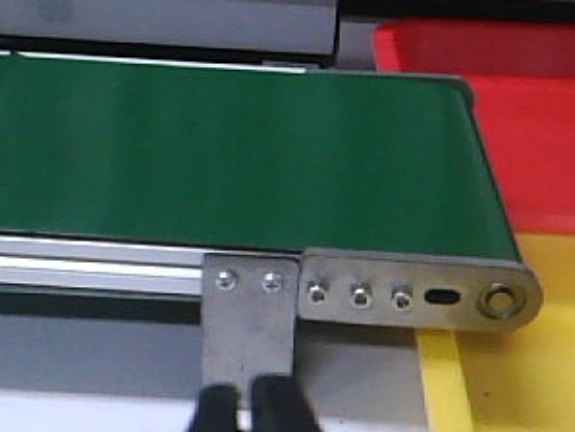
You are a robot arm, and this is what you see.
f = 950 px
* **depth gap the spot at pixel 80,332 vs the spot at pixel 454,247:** 5.8 centimetres.
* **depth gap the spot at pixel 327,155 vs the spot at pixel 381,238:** 5.1 centimetres.
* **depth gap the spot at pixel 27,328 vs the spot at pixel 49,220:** 5.8 centimetres.
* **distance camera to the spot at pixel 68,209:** 33.6 centimetres.
